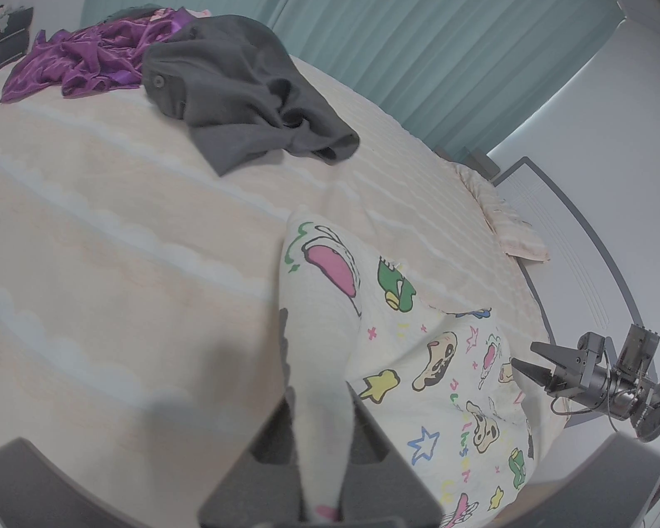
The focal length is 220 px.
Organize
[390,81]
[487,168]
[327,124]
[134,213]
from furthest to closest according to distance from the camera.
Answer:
1. [487,168]
2. [390,81]
3. [327,124]
4. [134,213]

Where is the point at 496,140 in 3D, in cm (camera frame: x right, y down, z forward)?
(131.7, -97.0, 131.3)

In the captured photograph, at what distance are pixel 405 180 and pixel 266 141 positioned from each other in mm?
335

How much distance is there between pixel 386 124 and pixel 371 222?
2.450 ft

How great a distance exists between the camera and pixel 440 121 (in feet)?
4.150

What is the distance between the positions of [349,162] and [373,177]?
0.149ft

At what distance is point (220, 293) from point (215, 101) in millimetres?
151

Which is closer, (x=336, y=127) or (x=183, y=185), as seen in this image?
(x=183, y=185)

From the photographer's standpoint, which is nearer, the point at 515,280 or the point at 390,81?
the point at 515,280

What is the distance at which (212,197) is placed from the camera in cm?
14.6

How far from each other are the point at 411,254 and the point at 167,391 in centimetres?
26.7

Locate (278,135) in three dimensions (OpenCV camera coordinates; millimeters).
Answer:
(-48, -122, 183)

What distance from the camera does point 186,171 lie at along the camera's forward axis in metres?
0.144

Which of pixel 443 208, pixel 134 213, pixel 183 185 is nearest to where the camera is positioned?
pixel 134 213

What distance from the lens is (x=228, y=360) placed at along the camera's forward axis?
0.100 m

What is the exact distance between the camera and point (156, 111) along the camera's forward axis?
6.10 inches

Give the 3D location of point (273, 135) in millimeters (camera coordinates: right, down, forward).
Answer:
(-52, -120, 180)

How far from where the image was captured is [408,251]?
26.3 centimetres

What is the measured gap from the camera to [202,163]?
15.8cm

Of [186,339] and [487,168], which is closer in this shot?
[186,339]

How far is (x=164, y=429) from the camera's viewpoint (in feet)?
0.214

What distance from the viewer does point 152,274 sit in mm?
97

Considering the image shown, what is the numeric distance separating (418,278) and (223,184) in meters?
0.223
